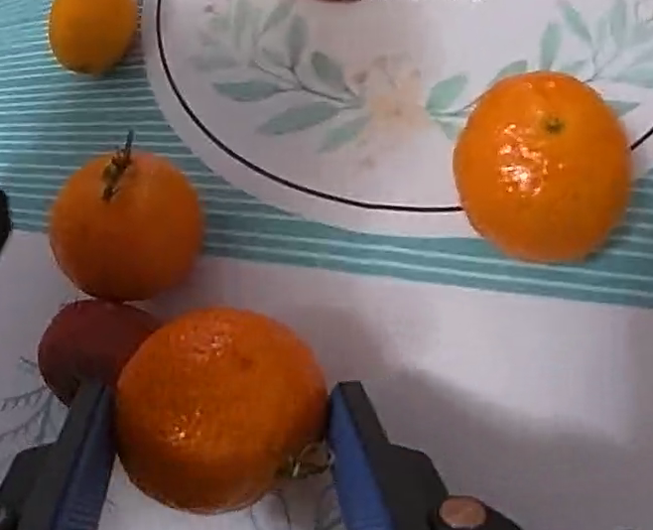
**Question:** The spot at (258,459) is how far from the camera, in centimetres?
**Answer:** It's 10.4 cm away.

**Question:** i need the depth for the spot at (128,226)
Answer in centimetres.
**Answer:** About 13.2 cm from the camera.

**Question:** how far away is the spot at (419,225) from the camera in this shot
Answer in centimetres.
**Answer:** Estimated at 15.0 cm.

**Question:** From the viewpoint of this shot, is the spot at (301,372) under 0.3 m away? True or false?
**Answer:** True.

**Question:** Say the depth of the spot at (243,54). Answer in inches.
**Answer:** 7.1 in from the camera.

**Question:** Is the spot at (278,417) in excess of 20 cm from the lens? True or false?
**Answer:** False.

